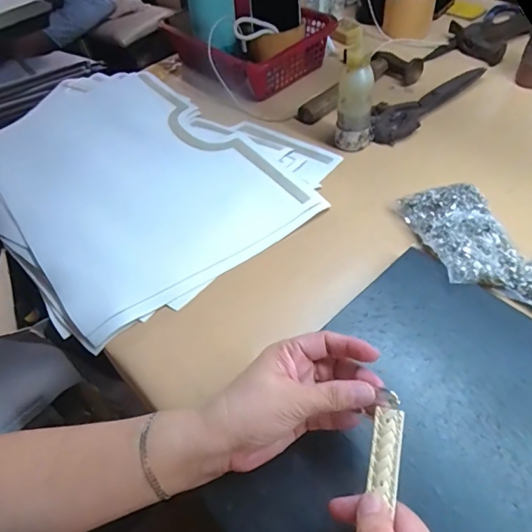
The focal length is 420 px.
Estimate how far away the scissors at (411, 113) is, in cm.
62.2
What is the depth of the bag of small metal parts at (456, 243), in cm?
43.9
